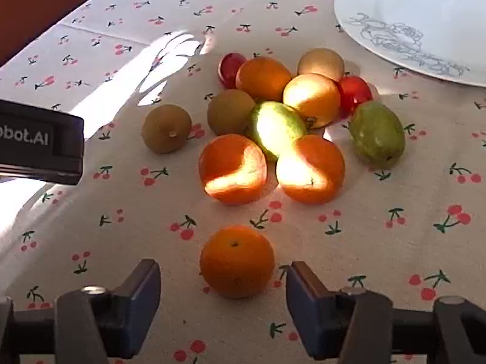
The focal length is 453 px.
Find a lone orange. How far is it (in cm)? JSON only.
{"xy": [236, 261], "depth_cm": 17.5}
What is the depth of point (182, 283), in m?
0.197
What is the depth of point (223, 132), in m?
0.249
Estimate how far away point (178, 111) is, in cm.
25.1
